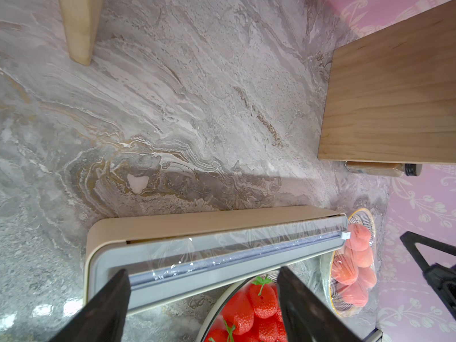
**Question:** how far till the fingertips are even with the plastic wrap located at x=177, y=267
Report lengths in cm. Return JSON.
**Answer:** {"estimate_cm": 4.0}

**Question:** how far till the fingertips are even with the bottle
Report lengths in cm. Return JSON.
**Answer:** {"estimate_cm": 26.6}

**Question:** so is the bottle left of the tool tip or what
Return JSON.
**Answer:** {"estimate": false}

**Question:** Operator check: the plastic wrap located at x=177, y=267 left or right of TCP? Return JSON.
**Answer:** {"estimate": "left"}

